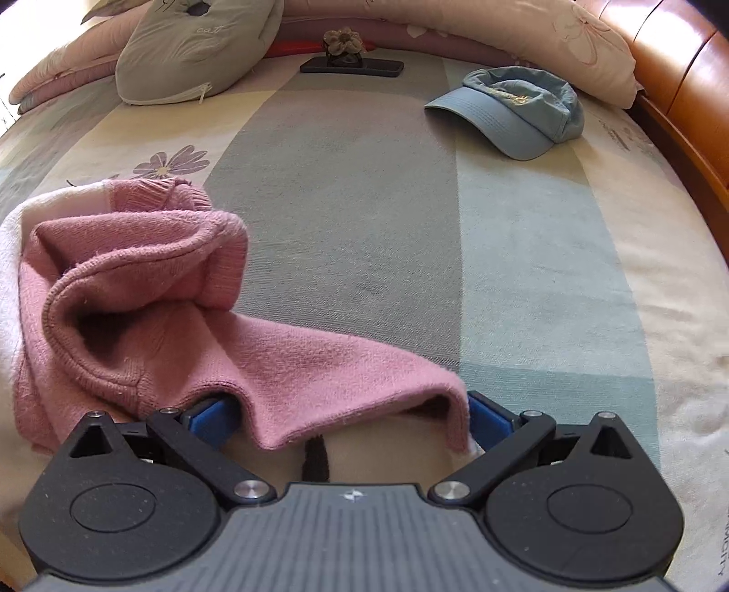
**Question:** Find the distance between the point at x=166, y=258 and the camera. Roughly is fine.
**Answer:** approx. 12 cm

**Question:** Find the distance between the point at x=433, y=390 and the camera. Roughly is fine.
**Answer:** approx. 12 cm

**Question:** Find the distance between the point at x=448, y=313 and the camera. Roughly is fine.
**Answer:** approx. 22 cm

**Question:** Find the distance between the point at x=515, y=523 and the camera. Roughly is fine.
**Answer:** approx. 4 cm

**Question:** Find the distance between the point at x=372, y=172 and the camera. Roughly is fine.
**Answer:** approx. 30 cm

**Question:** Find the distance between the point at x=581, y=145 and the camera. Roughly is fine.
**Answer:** approx. 36 cm

